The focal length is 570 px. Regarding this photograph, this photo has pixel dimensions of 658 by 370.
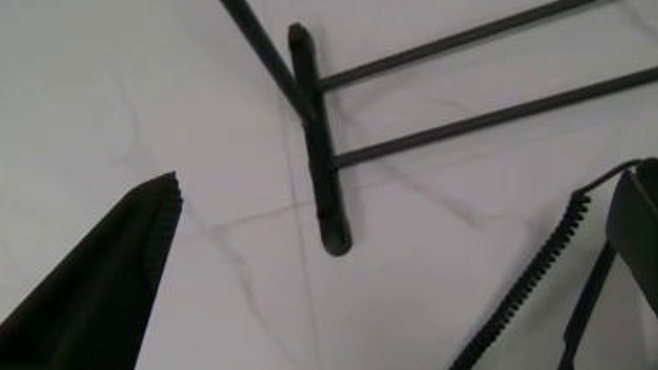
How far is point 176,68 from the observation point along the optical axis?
102.6cm

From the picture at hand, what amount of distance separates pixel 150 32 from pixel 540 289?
2.715 feet

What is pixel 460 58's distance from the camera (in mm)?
877

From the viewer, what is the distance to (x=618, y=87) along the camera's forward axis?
781 mm

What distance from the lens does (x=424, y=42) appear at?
911 millimetres

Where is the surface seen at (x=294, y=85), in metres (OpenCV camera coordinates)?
(-0.045, -0.132, 0.765)

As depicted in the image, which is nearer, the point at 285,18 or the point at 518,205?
the point at 518,205

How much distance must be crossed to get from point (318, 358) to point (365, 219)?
20.3cm

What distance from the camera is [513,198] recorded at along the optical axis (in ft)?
2.498

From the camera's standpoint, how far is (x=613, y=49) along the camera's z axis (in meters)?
0.814

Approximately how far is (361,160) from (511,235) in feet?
0.794

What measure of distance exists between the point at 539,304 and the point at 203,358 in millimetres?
458

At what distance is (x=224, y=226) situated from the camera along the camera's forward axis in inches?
34.02

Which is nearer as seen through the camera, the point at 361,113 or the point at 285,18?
the point at 361,113

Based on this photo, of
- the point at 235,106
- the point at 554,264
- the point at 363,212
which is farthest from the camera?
the point at 235,106

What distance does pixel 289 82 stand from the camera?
753mm

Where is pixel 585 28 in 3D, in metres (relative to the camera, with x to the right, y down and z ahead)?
(0.388, -0.236, 0.839)

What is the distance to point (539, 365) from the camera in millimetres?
666

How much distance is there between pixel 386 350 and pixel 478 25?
527 millimetres

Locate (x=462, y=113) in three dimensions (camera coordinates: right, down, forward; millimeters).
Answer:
(200, -106, 837)

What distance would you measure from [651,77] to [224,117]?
652 millimetres

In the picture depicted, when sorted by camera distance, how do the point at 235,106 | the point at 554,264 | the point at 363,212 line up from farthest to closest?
1. the point at 235,106
2. the point at 363,212
3. the point at 554,264
